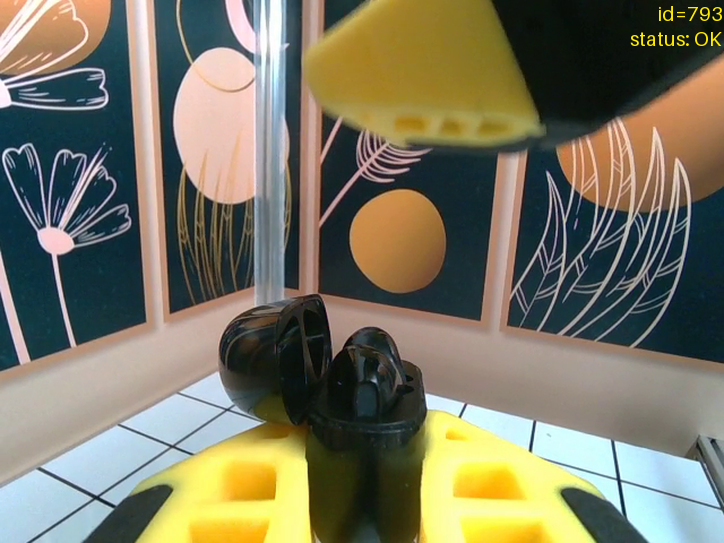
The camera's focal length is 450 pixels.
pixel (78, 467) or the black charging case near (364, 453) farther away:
Pixel (78, 467)
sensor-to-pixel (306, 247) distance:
852 mm
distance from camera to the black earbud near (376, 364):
77 mm
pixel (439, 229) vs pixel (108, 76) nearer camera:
Pixel (108, 76)
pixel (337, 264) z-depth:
830 mm
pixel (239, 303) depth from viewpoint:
838 mm
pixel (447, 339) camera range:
764 mm
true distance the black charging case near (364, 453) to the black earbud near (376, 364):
15 mm
